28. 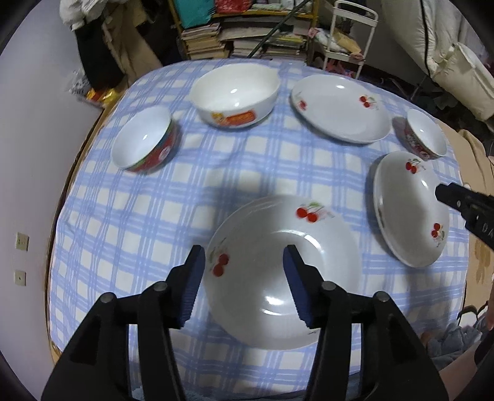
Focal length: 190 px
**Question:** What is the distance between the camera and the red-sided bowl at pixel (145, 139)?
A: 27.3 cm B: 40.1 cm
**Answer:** A

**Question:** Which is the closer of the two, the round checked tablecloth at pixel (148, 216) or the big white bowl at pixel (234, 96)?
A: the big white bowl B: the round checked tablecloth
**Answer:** B

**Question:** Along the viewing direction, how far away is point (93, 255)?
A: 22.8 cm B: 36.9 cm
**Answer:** A

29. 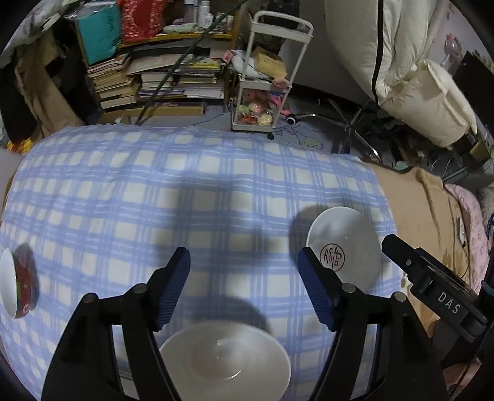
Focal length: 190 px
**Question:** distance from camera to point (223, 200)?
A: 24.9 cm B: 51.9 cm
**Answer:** A

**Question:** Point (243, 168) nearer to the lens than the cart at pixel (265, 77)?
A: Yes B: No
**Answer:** A

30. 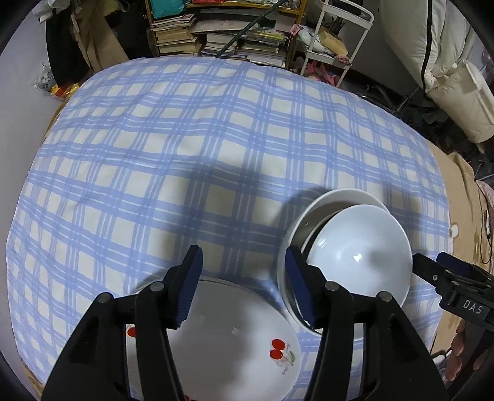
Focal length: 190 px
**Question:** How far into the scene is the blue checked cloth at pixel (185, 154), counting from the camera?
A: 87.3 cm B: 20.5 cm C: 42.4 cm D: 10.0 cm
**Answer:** B

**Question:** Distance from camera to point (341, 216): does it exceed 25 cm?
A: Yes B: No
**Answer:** B

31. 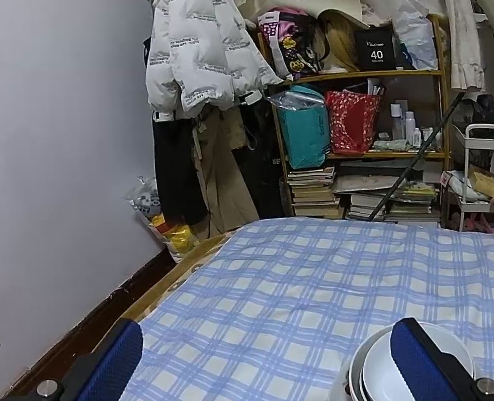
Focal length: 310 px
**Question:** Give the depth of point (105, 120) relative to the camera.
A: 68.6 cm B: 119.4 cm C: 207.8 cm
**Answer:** B

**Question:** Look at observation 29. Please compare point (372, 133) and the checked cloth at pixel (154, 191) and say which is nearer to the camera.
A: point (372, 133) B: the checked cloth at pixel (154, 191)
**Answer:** B

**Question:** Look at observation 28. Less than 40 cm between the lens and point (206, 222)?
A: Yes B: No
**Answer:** A

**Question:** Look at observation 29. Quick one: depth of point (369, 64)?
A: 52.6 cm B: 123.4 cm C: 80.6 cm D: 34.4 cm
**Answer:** D

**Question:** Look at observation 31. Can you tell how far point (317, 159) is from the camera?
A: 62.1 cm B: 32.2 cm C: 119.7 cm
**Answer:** C

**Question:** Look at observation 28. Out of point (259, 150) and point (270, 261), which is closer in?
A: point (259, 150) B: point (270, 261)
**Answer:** B

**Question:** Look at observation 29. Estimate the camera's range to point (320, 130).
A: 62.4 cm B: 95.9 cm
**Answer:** B

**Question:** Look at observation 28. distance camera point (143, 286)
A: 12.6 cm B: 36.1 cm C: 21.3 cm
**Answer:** C

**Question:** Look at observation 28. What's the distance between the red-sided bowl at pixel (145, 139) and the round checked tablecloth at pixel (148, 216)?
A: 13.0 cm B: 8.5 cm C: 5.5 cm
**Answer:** A

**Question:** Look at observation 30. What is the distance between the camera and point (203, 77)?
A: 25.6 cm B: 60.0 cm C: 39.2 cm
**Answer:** A

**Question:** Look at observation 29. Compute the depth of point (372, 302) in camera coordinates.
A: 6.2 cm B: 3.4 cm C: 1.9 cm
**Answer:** A

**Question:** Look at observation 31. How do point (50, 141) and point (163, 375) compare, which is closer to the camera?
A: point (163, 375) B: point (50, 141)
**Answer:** A

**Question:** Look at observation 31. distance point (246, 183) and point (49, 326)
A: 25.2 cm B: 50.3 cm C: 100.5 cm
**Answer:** C

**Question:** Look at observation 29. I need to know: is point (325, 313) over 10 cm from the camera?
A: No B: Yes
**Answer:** A

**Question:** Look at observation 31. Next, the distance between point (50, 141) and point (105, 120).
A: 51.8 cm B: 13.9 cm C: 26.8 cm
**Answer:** C

